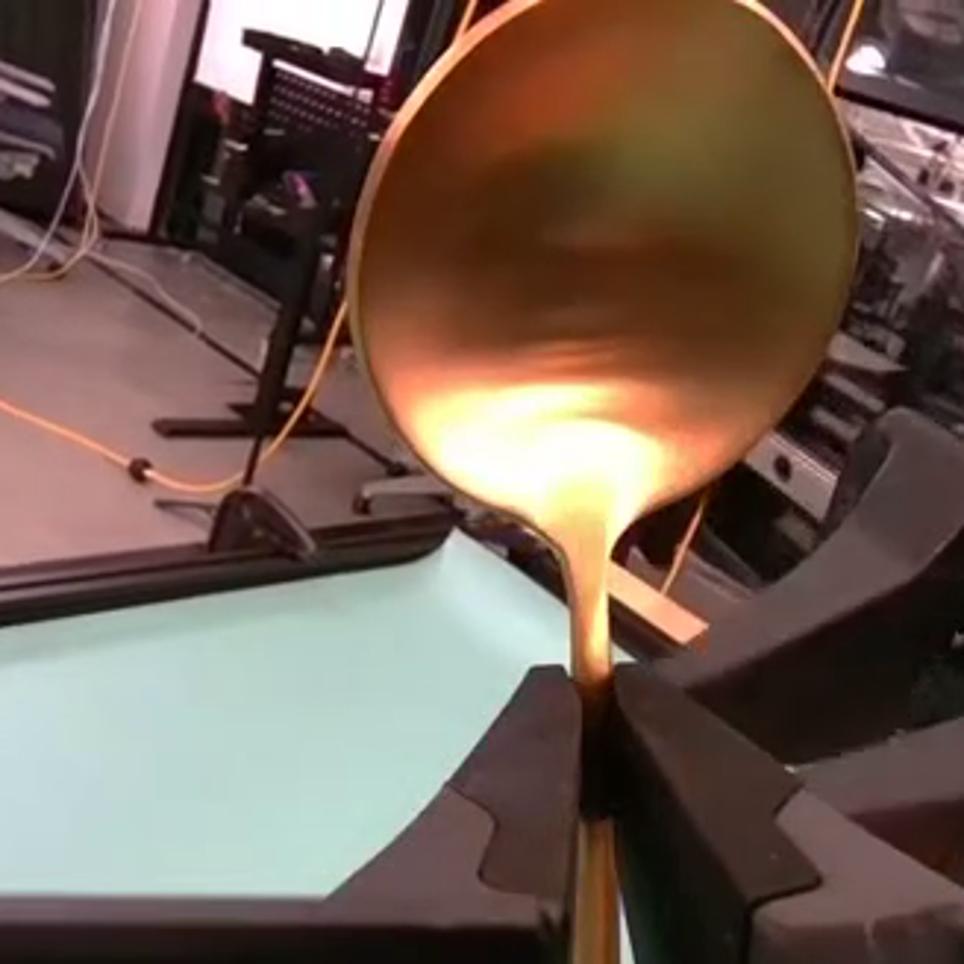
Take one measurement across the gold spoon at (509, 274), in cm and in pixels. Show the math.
Actual size: about 5.3 cm
Edge pixels: (366, 188), (766, 429)
Size in the image = sqrt((766 - 366)^2 + (429 - 188)^2) = 467 px
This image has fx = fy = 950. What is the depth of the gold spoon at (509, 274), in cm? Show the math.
Depth = focal length * actual size / size in the image = 950 * 5.3 / 467 = 10.8 cm
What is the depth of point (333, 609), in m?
0.60
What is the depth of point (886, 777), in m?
0.13
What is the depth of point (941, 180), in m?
3.44
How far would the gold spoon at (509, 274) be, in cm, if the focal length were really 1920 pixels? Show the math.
Depth = focal length * actual size / size in the image = 1920 * 5.3 / 467 = 21.8 cm
